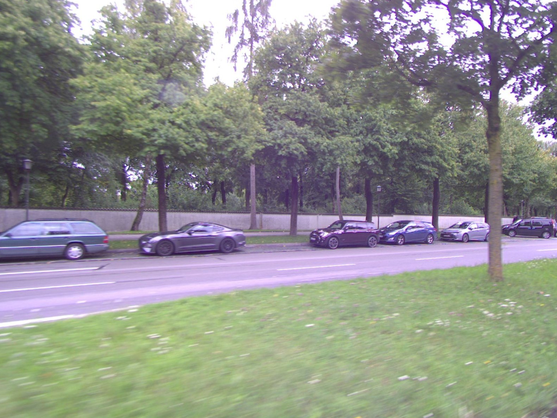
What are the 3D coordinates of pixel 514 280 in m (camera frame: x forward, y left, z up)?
(5.89, -4.16, -1.21)

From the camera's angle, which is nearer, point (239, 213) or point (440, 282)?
point (440, 282)

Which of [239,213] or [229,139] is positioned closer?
[229,139]

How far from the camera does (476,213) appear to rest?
167 ft

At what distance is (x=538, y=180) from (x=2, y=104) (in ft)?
126

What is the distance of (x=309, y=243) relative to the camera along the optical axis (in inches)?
755

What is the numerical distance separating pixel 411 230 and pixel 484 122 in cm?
1617

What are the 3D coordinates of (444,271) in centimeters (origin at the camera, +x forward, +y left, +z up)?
(735, -361, -131)

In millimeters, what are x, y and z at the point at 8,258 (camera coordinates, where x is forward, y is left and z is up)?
(12838, 9641, -1695)

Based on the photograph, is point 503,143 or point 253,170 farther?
point 253,170

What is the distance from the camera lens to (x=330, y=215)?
123ft

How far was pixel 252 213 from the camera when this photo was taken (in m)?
31.1

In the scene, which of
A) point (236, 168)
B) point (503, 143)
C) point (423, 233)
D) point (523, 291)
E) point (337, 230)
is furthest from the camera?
point (236, 168)

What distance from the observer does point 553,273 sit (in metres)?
7.22

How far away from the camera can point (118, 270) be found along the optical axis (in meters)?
9.62

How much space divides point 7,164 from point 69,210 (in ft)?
15.9

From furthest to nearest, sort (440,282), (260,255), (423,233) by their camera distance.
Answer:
(423,233) → (260,255) → (440,282)

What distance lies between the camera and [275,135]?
1821 centimetres

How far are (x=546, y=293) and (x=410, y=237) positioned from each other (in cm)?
1707

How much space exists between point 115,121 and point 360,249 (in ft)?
37.8

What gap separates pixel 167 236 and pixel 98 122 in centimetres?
494

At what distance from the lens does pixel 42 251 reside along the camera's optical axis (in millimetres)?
12869

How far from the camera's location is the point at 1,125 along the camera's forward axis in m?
15.4
